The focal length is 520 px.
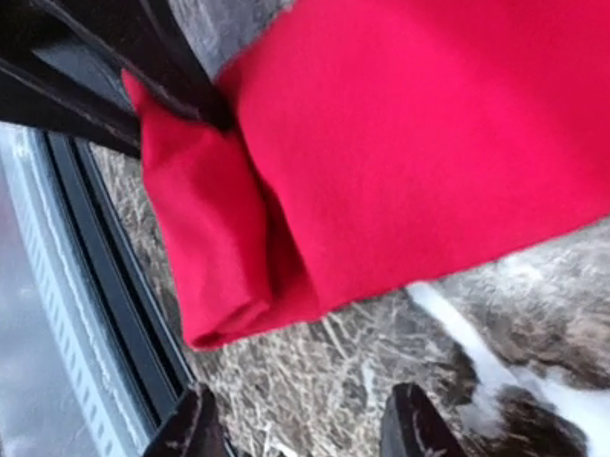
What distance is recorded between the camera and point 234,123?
140 mm

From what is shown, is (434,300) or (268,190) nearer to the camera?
(434,300)

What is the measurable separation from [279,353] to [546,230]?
0.280ft

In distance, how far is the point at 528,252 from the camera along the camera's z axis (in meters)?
0.092

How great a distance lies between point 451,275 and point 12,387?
46.2 cm

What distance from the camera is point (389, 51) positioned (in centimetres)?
10.5

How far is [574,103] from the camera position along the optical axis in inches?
3.15

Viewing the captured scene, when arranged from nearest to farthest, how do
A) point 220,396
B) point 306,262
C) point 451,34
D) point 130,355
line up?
1. point 451,34
2. point 306,262
3. point 220,396
4. point 130,355

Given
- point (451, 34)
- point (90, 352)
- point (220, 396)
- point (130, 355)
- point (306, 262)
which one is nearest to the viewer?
point (451, 34)

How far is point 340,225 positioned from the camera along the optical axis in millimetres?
115

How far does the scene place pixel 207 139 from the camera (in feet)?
0.438

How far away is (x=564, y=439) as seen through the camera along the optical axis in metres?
0.087

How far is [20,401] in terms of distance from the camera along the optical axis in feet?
1.327

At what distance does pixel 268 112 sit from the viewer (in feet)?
0.427

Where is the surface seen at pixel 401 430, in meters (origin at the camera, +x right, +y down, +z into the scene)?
(0.014, 0.030, 0.072)

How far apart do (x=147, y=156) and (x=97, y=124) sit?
0.017 m

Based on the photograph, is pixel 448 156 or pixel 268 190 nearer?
pixel 448 156

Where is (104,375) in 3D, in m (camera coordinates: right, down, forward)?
(-0.097, 0.071, 0.235)

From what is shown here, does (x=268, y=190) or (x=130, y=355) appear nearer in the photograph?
(x=268, y=190)

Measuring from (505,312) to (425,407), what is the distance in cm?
3.7

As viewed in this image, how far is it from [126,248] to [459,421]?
158mm

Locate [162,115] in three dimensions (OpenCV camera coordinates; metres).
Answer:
(-0.037, -0.029, 0.131)
